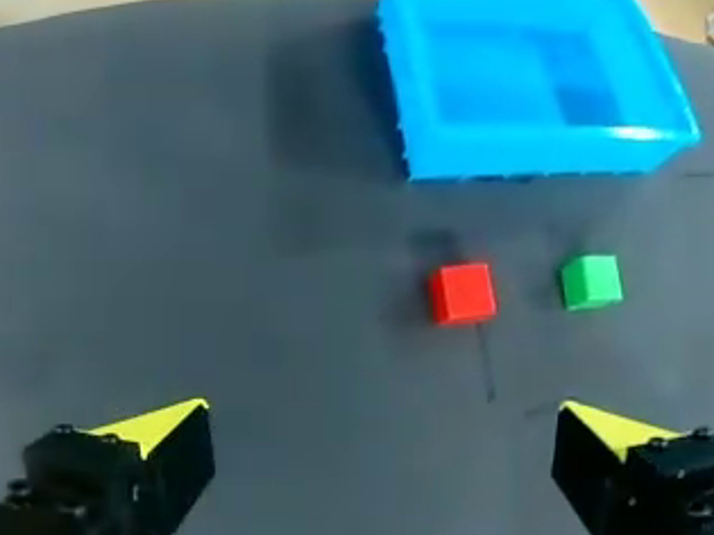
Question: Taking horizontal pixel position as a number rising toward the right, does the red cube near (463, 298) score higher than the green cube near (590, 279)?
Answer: No

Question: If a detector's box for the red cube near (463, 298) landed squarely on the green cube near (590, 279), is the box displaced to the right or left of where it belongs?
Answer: Right

